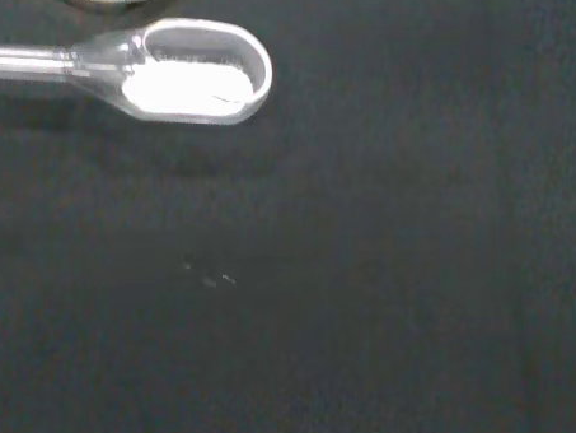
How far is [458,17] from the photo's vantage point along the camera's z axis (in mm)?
311

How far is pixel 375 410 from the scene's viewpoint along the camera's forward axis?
0.807 ft

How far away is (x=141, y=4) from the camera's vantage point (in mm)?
305

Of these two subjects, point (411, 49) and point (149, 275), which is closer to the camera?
point (149, 275)

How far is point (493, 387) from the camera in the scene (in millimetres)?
252

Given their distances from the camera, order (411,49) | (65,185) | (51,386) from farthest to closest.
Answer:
(411,49) > (65,185) > (51,386)

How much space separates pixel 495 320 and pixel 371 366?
0.148 feet

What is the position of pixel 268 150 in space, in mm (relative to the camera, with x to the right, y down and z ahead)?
(-7, -24, 282)

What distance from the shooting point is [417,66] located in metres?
0.300

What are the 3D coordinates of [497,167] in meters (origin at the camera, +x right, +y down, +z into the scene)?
(0.076, -0.018, 0.284)

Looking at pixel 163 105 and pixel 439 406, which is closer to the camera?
pixel 439 406

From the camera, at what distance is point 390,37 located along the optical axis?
30.5cm

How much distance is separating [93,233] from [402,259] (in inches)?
4.18

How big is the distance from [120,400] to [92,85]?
0.368ft

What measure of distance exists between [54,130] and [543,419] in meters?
0.193

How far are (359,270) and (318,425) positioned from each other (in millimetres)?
54

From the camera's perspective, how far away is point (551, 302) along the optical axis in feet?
0.867

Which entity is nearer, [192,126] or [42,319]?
[42,319]

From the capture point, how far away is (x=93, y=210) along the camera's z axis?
26.9 cm

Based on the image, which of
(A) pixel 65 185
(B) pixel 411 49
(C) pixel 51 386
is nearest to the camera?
(C) pixel 51 386

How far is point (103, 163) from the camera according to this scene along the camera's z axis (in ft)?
0.907

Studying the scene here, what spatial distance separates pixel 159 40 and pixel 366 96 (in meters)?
0.079

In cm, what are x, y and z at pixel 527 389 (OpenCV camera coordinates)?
(7.7, 5.5, 25.2)
